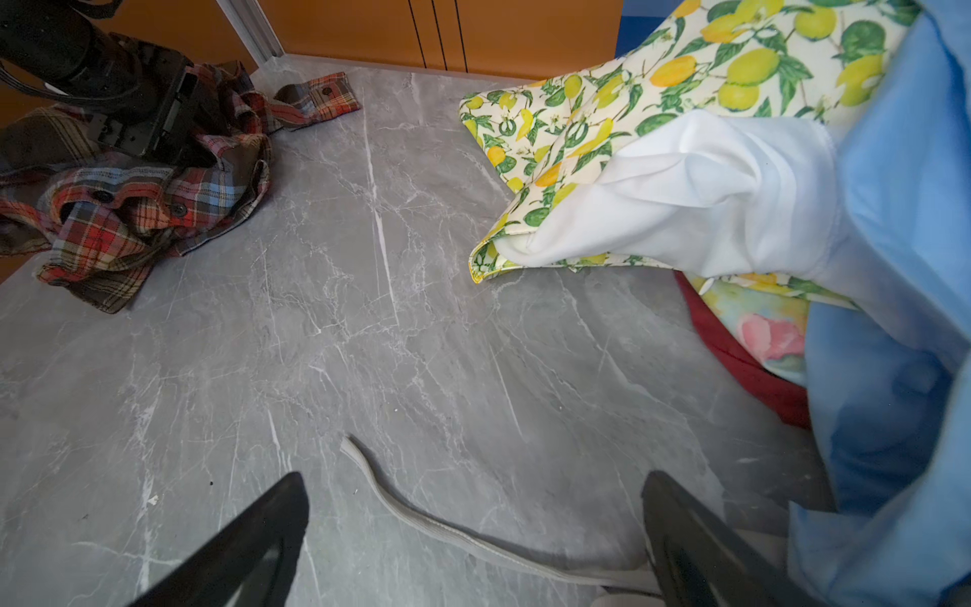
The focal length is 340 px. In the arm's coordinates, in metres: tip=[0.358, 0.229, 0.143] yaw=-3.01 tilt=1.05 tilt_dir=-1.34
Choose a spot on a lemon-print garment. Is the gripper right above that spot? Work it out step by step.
Lemon-print garment: at (750, 57)
Going straight down, the gripper lands at: (511, 509)
Error right in the image ≈ 0.157 m
Error up in the image ≈ 0.195 m
Image right, in the arm's axes = (cos(yaw), sin(yaw)) = (cos(-3.01), sin(-3.01)) = (-0.991, -0.131)
Image up, in the arm's axes = (-sin(yaw), cos(yaw)) = (0.131, -0.991)
Move = error right × image right + error up × image up = 0.157 × (-0.991, -0.131) + 0.195 × (0.131, -0.991) = (-0.130, -0.214) m
Target = tip + move = (0.358, 0.229) + (-0.130, -0.214) = (0.228, 0.015) m
Distance to move = √((-0.130)² + (-0.214)²) = 0.250 m
Lined up (within 0.02 m)? 0.250 ≥ 0.02, so no
